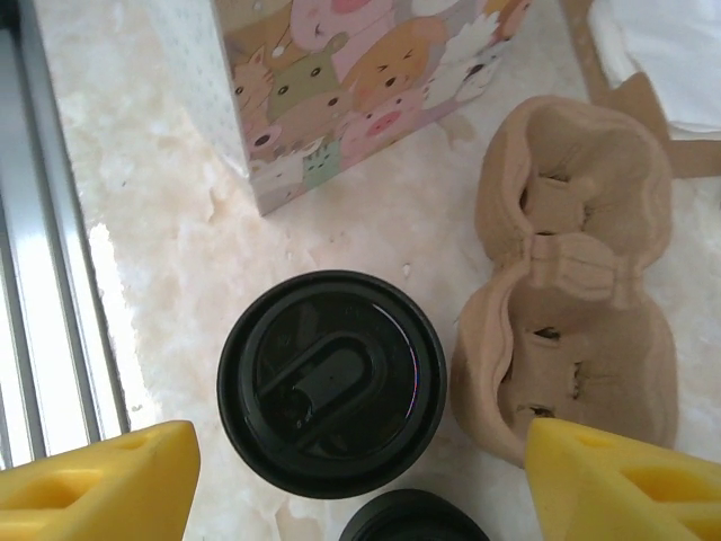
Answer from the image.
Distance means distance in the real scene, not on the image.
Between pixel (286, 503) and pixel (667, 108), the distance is 0.358 m.
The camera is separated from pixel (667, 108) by 0.302 m.
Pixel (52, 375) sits 0.260 m from the camera.
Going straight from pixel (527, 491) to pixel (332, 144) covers 0.250 m.
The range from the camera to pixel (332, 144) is 0.278 m.
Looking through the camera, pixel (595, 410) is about 0.243 m away.
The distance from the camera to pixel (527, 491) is 0.276 m.
